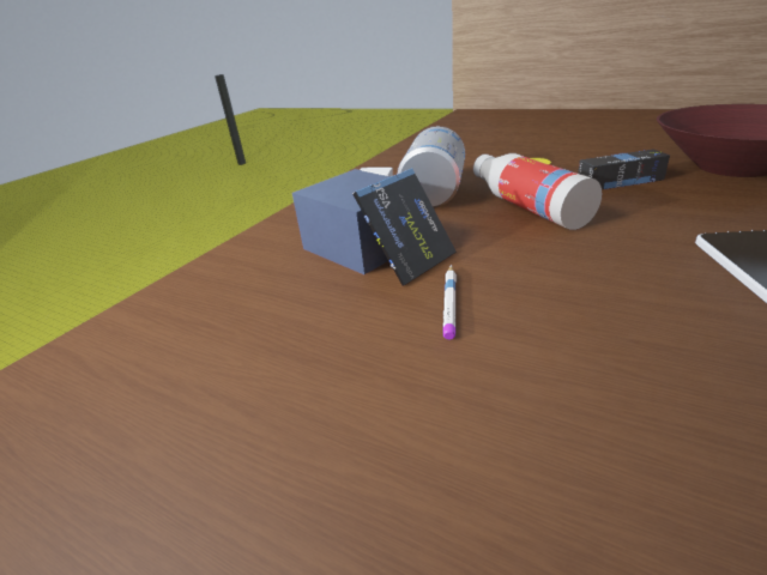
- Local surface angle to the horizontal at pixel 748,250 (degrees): 0 degrees
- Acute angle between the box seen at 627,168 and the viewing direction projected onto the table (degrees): 83 degrees
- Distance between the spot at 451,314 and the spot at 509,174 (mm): 236 mm
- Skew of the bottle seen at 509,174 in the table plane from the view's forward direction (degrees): 21 degrees
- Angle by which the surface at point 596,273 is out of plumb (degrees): 90 degrees
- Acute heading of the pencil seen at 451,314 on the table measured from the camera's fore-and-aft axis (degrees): 11 degrees
